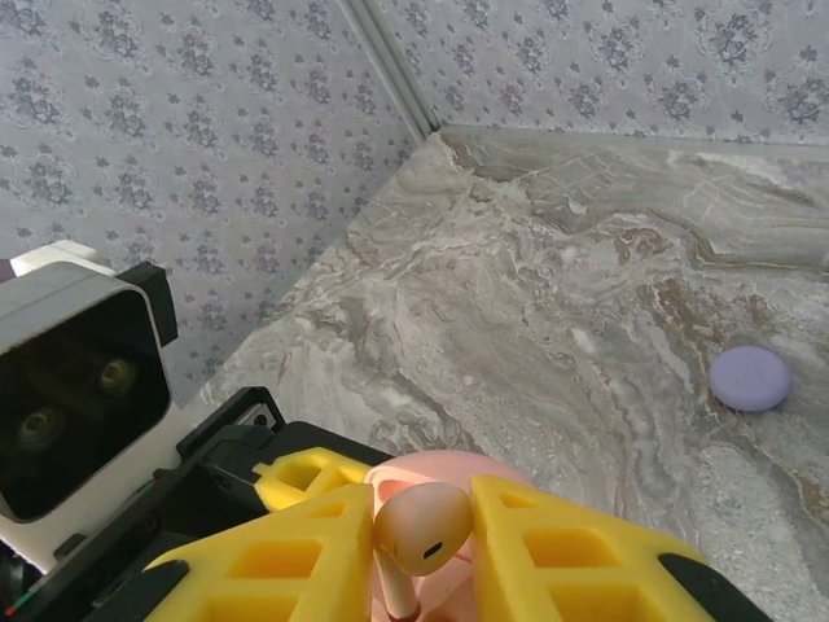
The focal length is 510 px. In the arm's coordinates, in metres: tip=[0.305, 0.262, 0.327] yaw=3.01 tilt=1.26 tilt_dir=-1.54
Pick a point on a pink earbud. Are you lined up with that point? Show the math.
Pink earbud: pixel (420, 525)
Going straight down, the gripper lands at: (421, 503)
Error right in the picture ≈ 0.003 m
Error up in the picture ≈ -0.007 m
Picture right, in the arm's axes = (cos(yaw), sin(yaw)) = (cos(3.01), sin(3.01)) = (-0.991, 0.131)
Picture up, in the arm's axes = (-sin(yaw), cos(yaw)) = (-0.131, -0.991)
Move = error right * picture right + error up * picture up = 0.003 * (-0.991, 0.131) + (-0.007) * (-0.131, -0.991) = (-0.002, 0.007) m
Goal = tip + move = (0.305, 0.262) + (-0.002, 0.007) = (0.303, 0.269) m
Length of the move = sqrt((-0.002)^2 + 0.007^2) = 0.007 m
Lined up (within 0.02 m)? 0.007 < 0.02, so yes
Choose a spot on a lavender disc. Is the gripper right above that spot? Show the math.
Lavender disc: pixel (750, 377)
Going straight down, the gripper lands at: (421, 503)
Error right in the picture ≈ 0.123 m
Error up in the picture ≈ 0.176 m
Picture right, in the arm's axes = (cos(yaw), sin(yaw)) = (cos(3.01), sin(3.01)) = (-0.991, 0.131)
Picture up, in the arm's axes = (-sin(yaw), cos(yaw)) = (-0.131, -0.991)
Move = error right * picture right + error up * picture up = 0.123 * (-0.991, 0.131) + 0.176 * (-0.131, -0.991) = (-0.145, -0.158) m
Goal = tip + move = (0.305, 0.262) + (-0.145, -0.158) = (0.160, 0.104) m
Length of the move = sqrt((-0.145)^2 + (-0.158)^2) = 0.214 m
Lined up (within 0.02 m)? 0.214 >= 0.02, so no
